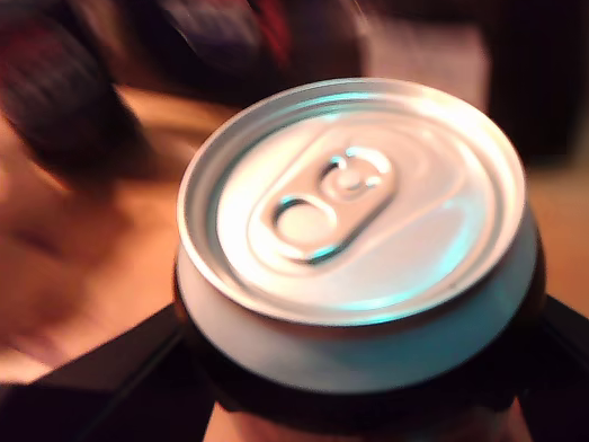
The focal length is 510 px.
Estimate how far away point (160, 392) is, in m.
0.088
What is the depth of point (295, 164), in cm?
8.5
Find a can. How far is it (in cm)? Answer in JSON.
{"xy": [362, 268], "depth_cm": 7.0}
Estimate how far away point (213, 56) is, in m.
0.307
